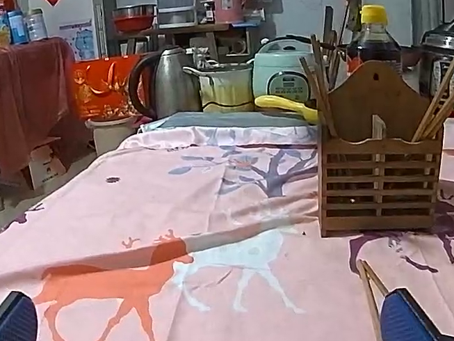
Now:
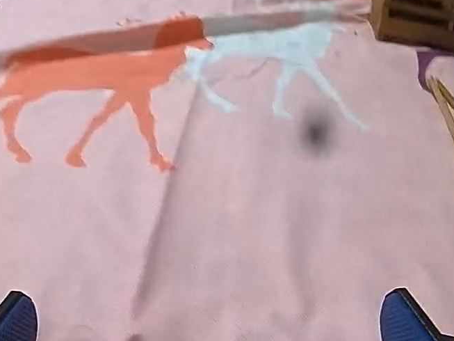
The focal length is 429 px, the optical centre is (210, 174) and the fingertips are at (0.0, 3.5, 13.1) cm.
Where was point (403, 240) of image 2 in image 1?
out of view
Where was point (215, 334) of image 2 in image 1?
out of view
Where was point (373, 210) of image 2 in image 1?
out of view
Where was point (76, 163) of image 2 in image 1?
out of view
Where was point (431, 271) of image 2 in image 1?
out of view
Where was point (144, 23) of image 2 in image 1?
[142, 243]
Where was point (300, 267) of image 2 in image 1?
out of view
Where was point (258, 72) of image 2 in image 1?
[225, 278]
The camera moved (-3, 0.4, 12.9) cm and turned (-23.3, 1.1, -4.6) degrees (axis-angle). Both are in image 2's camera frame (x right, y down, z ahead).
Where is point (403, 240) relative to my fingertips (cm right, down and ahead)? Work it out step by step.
Match in image 1: out of view, so can't triangulate
Estimated depth ≈ 19.5 cm
Right of the camera ≈ 9.5 cm
Down from the camera ≈ 3.3 cm
From the fingertips = (right, down, depth) - fingertips = (9.5, 3.3, 19.5) - (0.0, 3.5, 13.1) = (9.5, -0.2, 6.4) cm
Would the fingertips close on that exact spot? no
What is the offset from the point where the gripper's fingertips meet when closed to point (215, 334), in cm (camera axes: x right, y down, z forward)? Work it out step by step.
Match in image 1: out of view, so can't triangulate
Estimated depth ≈ 15.8 cm
Right of the camera ≈ 0.2 cm
Down from the camera ≈ 6.2 cm
From the fingertips = (right, down, depth) - fingertips = (0.2, 6.2, 15.8) - (0.0, 3.5, 13.1) = (0.2, 2.7, 2.7) cm
Would the fingertips close on that exact spot? no
